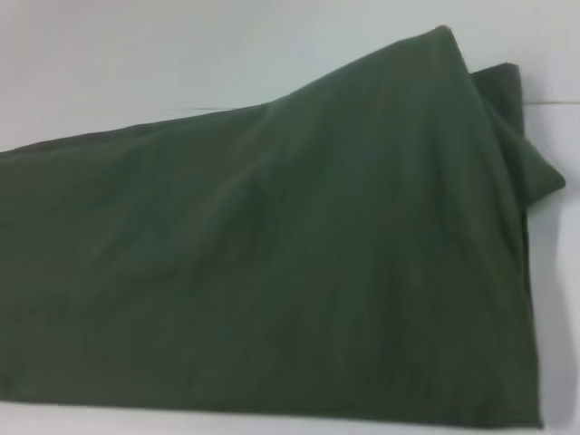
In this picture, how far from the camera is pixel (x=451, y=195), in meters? about 0.301 meters
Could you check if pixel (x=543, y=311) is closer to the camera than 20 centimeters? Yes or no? no
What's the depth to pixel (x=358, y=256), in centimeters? about 30.3 centimeters
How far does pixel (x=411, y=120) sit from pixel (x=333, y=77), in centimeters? about 7.7 centimeters
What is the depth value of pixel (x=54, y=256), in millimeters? about 400 millimeters
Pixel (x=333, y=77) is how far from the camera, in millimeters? about 391 millimeters
